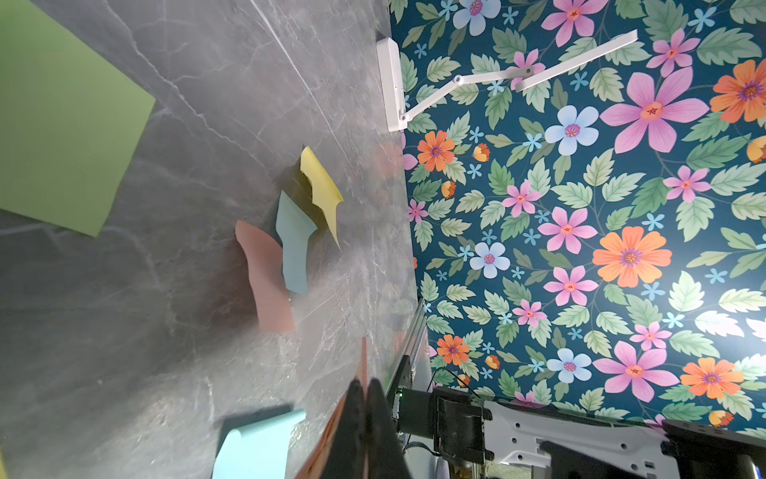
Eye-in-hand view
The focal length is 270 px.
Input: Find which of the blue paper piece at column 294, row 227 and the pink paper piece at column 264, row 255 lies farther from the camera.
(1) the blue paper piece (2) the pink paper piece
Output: (1) the blue paper piece
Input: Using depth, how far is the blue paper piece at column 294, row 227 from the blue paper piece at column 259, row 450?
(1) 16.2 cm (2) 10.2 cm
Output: (1) 16.2 cm
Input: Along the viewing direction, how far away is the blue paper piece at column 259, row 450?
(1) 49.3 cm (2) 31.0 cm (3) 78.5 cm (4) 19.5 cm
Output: (4) 19.5 cm
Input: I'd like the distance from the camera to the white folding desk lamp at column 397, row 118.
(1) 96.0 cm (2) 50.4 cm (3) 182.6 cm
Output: (2) 50.4 cm
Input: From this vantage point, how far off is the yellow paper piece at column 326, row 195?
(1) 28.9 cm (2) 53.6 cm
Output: (1) 28.9 cm
